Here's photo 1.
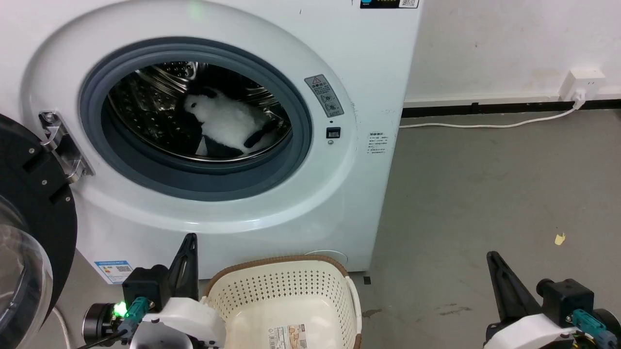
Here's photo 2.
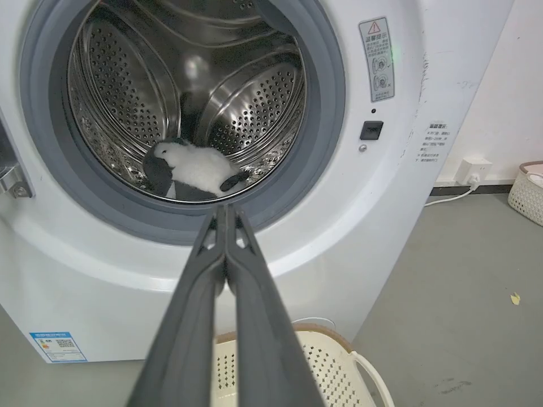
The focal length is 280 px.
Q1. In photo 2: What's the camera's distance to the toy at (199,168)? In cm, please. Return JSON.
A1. {"answer_cm": 49.3}

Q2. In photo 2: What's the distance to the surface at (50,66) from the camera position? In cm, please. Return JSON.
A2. {"answer_cm": 22.0}

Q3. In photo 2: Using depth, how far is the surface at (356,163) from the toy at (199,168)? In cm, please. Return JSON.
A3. {"answer_cm": 27.4}

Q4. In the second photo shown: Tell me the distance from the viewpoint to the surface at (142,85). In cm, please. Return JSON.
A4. {"answer_cm": 59.0}

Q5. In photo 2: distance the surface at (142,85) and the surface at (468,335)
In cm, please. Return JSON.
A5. {"answer_cm": 94.0}

